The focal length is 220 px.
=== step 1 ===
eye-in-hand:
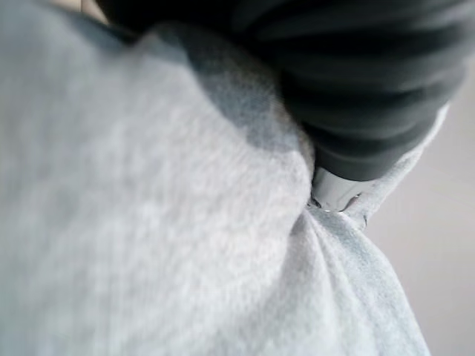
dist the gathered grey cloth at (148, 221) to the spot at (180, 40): 1.7 inches
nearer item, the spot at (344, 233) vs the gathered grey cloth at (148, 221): The gathered grey cloth at (148, 221)
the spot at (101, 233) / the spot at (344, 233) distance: 3.6 inches
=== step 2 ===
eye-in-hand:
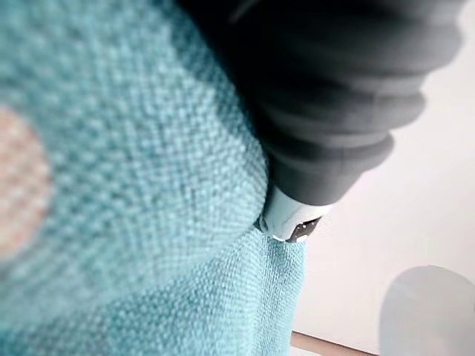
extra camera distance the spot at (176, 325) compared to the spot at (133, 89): 0.8 inches
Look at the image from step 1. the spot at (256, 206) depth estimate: 2.7 inches
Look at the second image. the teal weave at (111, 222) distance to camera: 2.2 inches
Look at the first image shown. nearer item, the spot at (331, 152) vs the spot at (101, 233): The spot at (101, 233)
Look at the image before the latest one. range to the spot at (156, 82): 2.0 inches
